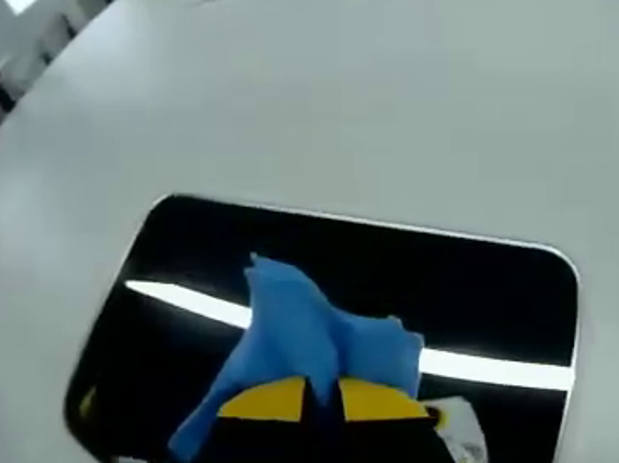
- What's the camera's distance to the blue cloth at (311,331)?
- 0.116 m or so.
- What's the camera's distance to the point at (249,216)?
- 0.184 m or so.
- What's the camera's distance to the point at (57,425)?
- 0.158 m or so.
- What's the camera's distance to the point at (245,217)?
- 0.184 m or so.
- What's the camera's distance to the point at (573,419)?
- 0.098 m or so.
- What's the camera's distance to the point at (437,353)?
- 0.124 m or so.
